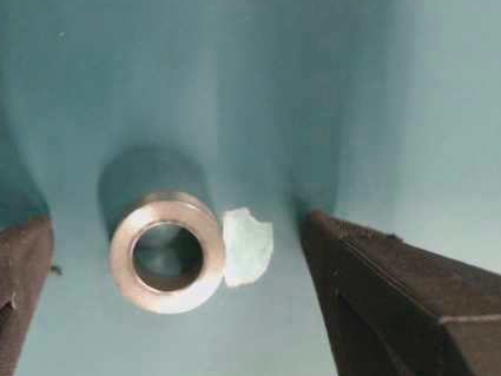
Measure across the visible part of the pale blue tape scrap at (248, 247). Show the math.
Physical size ≈ 1.8 cm
Endpoints: (247, 207), (250, 283)
Size in pixels = √((250 − 247)² + (283 − 207)²) = 76 px
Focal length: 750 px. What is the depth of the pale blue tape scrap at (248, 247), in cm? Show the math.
Distance = focal length × physical size ÷ size in pixels = 750 × 1.8 ÷ 76 = 17.8 cm
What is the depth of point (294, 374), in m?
0.177
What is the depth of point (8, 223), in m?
0.168
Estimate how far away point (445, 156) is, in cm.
16.6
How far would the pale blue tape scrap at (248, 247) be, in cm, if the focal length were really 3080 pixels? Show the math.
Distance = focal length × physical size ÷ size in pixels = 3080 × 1.8 ÷ 76 = 72.9 cm
